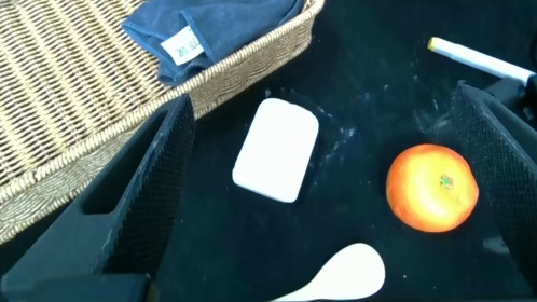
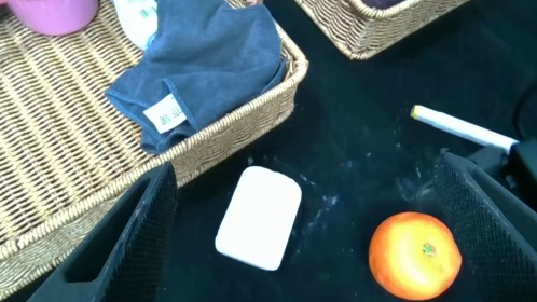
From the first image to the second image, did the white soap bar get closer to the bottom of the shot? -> yes
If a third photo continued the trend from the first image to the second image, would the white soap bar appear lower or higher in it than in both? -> lower
